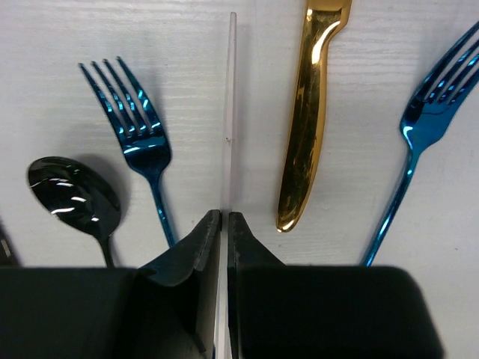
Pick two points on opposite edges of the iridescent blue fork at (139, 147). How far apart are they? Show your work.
Real size ≈ 2.3 cm
Edges: (124, 155), (165, 135)
Size in pixels = √((165 − 124)² + (155 − 135)²) = 46 px
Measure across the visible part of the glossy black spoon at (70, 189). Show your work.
Real size ≈ 5.1 cm
Edges: (38, 159), (113, 230)
Size in pixels = √((113 − 38)² + (230 − 159)²) = 103 px
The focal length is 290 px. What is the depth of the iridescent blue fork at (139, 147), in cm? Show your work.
Depth = focal length × real size ÷ size in pixels = 290 × 2.3 ÷ 46 = 14.5 cm
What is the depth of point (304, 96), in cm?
13.1
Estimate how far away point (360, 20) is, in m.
0.123
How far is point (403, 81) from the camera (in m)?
0.132
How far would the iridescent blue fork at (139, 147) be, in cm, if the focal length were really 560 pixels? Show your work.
Depth = focal length × real size ÷ size in pixels = 560 × 2.3 ÷ 46 = 28.0 cm
